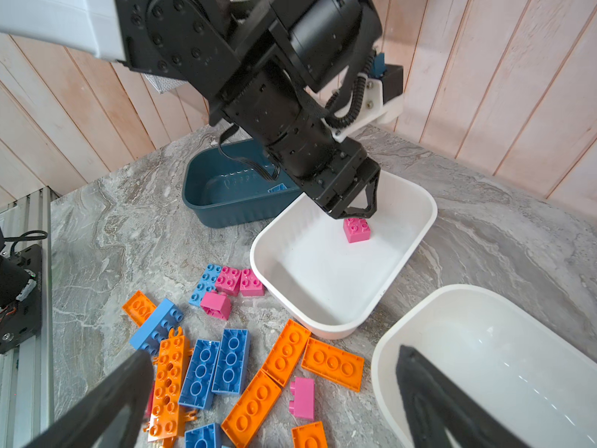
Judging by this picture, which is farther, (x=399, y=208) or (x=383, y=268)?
(x=399, y=208)

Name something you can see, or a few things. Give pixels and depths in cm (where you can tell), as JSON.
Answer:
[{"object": "teal container", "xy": [226, 209], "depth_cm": 39.3}, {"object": "blue lego", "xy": [277, 187]}]

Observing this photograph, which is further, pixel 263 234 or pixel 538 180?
pixel 538 180

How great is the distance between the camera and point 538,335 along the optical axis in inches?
9.94

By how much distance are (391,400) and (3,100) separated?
0.829m

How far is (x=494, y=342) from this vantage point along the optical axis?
29.0 centimetres

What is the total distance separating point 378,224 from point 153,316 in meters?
0.352

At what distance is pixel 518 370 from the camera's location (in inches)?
11.01

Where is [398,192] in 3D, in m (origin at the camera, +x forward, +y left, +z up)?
(0.394, -0.147, 0.044)

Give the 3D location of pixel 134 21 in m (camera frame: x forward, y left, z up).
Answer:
(0.136, 0.097, 0.112)

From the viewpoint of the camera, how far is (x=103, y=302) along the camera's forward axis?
36.4cm

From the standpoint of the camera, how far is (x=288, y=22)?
16.5 cm

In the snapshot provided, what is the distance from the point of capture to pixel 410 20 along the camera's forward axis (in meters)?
0.478

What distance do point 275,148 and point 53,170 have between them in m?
0.695

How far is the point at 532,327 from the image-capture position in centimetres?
25.3

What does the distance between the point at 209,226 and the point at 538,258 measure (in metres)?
0.476

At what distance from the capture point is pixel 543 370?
0.263m

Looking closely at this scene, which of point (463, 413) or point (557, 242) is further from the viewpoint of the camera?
point (557, 242)
